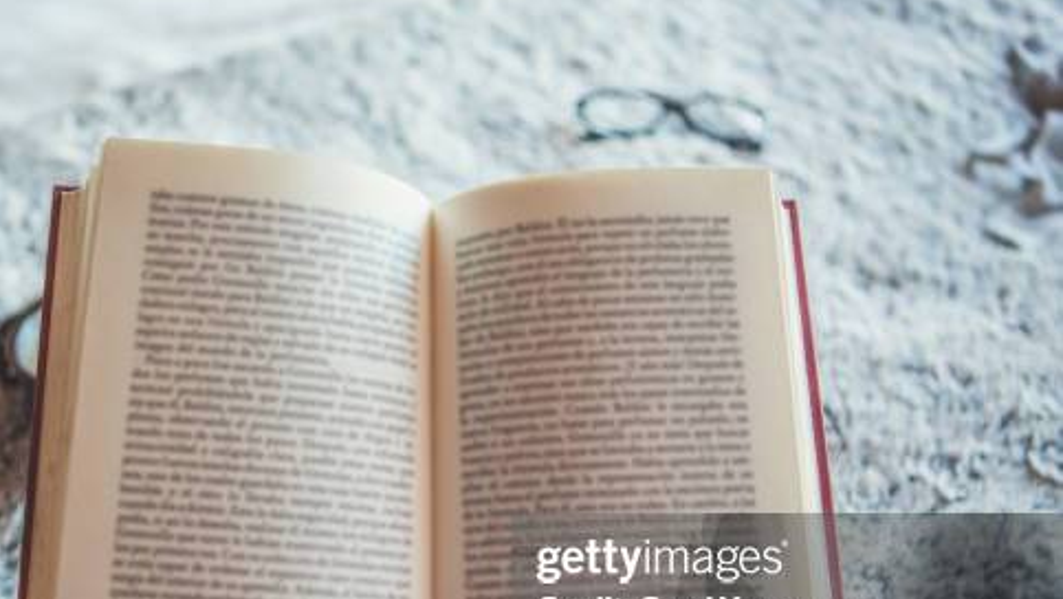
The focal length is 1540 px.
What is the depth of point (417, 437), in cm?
51.3
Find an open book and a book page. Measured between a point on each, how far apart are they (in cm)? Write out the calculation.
Open book: at (395, 483), depth ≈ 50.5 cm
Book page: at (243, 478), depth ≈ 49.2 cm
Offset across the image ≈ 4.8 cm
Depth offset = 50.5 − 49.2 = 1.3 cm
Straight-line distance = √(offset across the image² + depth offset²) = √(4.8² + 1.3²) = 5.0 cm
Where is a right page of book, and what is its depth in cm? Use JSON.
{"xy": [619, 426], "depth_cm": 50.2}
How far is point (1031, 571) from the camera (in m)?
0.616
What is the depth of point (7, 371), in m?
0.643
